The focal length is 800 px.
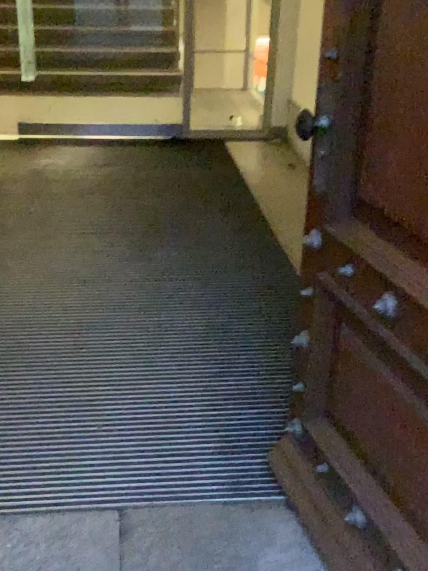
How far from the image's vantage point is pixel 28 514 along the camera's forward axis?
7.11 feet

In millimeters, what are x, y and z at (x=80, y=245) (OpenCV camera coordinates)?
(-673, -202, 4011)

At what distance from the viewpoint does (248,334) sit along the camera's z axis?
3.19 metres

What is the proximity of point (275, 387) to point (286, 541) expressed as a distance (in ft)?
2.65

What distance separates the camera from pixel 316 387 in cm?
222

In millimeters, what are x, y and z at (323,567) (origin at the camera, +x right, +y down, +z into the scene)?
(284, 725, 2020)

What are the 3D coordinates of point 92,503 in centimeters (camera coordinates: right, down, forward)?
(-35, 62, 222)

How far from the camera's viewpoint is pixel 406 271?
1.69 metres

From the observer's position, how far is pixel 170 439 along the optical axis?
99.3 inches

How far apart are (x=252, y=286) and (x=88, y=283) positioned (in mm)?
749

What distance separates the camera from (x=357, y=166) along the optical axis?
6.21ft

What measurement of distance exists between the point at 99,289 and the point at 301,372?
1.49m

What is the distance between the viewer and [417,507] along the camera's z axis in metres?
1.73

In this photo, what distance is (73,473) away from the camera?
7.69 feet

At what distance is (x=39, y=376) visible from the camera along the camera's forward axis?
2864 millimetres
